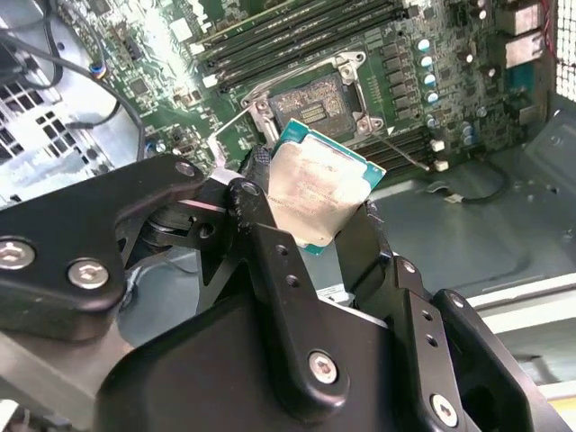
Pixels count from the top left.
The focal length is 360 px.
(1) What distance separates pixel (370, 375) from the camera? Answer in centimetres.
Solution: Approximately 7.4 cm.
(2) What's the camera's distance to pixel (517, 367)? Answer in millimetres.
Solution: Depth: 92 mm.
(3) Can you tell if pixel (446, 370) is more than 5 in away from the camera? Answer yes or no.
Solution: No.
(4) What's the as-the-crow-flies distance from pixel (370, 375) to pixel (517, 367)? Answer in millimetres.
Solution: Somewhere around 47 mm.
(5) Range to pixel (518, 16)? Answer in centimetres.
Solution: I'd estimate 22.5 cm.
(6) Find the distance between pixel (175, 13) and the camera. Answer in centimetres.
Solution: The depth is 25.3 cm.
